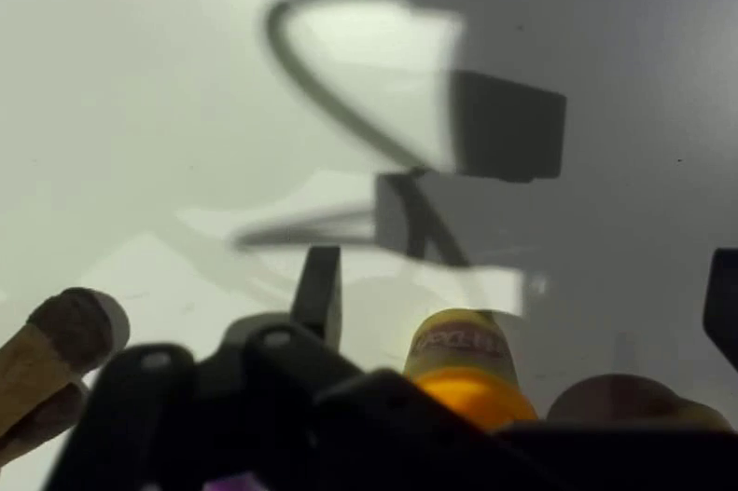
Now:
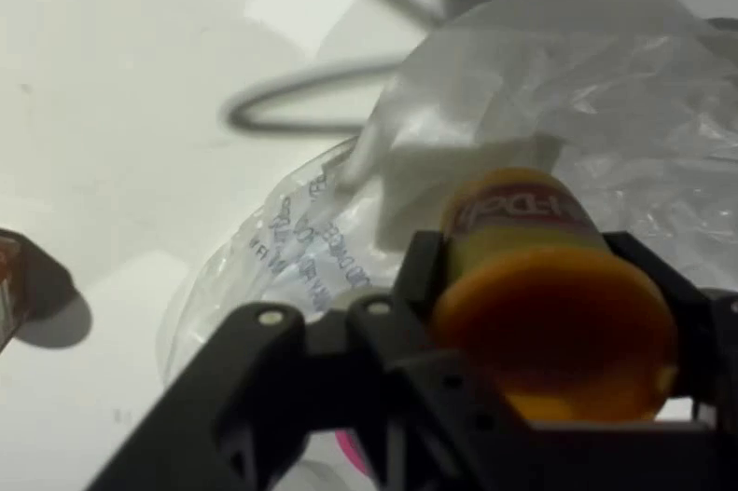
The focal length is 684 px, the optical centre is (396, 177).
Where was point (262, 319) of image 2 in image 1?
on the gripper
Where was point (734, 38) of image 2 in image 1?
out of view
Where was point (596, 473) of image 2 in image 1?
on the gripper
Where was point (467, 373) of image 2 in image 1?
on the gripper
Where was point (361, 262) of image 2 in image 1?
out of view
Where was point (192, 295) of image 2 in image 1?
out of view
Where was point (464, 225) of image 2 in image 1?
moved
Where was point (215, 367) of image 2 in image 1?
on the gripper
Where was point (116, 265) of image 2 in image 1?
out of view
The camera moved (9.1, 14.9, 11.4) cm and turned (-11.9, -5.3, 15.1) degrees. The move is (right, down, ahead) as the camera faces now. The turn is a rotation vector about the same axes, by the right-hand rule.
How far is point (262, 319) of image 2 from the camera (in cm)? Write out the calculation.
Same point in image 1: it moves with the camera, so can't triangulate
Estimated depth ≈ 11.9 cm
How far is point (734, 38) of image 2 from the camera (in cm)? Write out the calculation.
Same point in image 1: out of view, so can't triangulate
Estimated depth ≈ 18.5 cm
